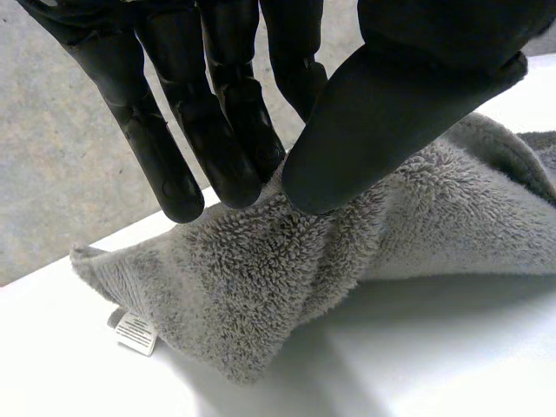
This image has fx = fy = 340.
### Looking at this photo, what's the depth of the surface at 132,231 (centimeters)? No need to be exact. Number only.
63

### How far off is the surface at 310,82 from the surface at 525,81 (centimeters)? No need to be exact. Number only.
60

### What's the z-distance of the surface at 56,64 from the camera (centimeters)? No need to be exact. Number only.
56

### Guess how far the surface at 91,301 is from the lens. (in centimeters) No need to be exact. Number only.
42

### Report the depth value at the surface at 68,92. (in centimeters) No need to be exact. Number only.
57

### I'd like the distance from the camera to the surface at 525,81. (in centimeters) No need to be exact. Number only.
57

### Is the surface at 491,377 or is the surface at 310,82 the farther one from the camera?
surface at 491,377

